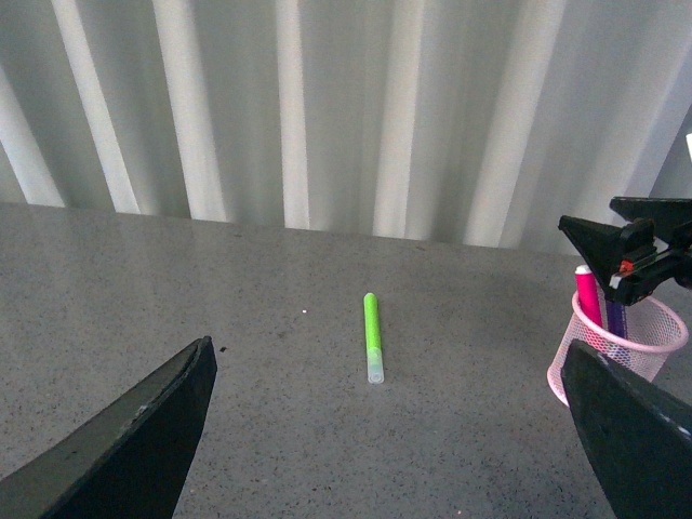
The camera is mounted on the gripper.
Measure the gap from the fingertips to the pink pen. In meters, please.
0.338 m.
